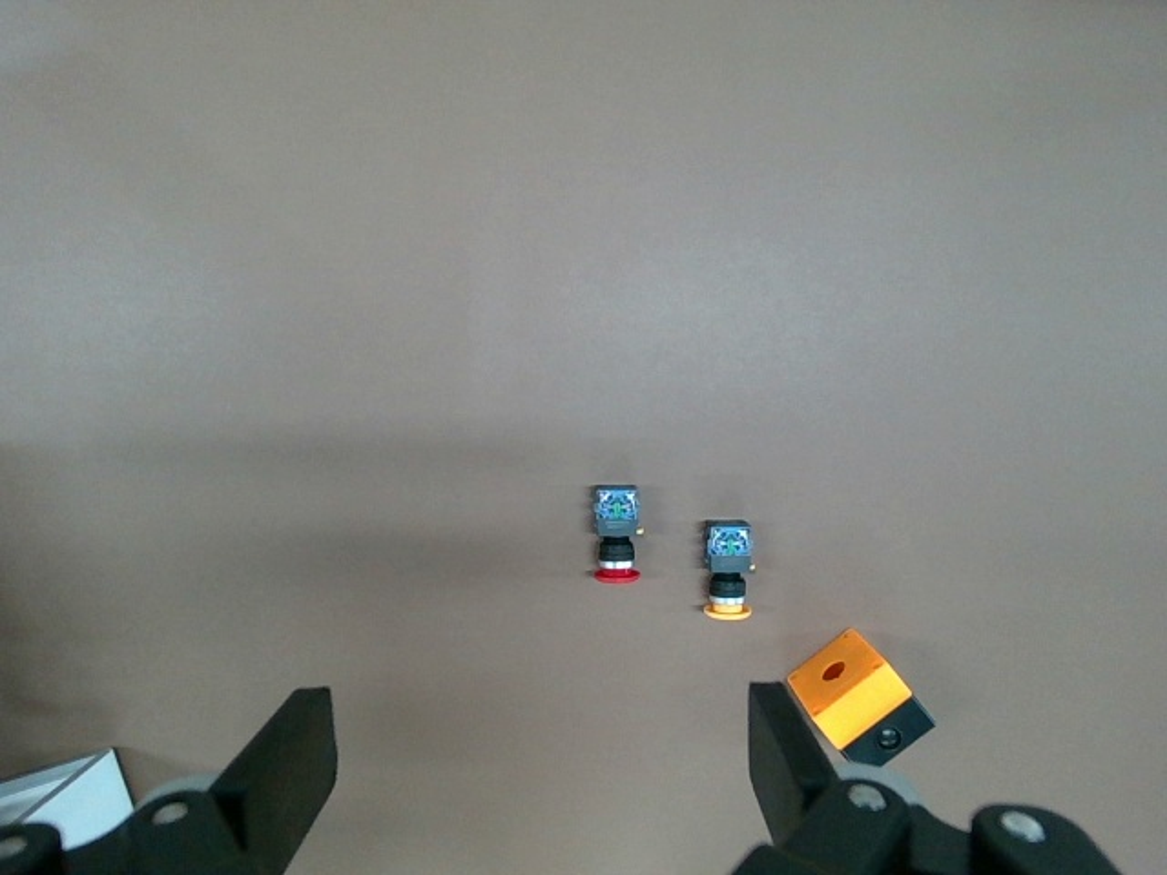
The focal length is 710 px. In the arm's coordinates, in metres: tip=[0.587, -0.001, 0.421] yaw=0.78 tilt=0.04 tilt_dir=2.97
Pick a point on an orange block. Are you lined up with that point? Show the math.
Orange block: pixel (848, 688)
Where the gripper would land: (581, 469)
Error right in the image ≈ 0.203 m
Error up in the image ≈ -0.162 m
Image right, in the arm's axes = (cos(yaw), sin(yaw)) = (cos(0.78), sin(0.78)) = (0.711, 0.703)
Image up, in the arm's axes = (-sin(yaw), cos(yaw)) = (-0.703, 0.711)
Move = error right × image right + error up × image up = 0.203 × (0.711, 0.703) + (-0.162) × (-0.703, 0.711) = (0.258, 0.028) m
Target = tip + move = (0.587, -0.001) + (0.258, 0.028) = (0.845, 0.027) m
Length of the move = √(0.258² + 0.028²) = 0.260 m
Lined up (within 0.02 m)? 0.260 ≥ 0.02, so no
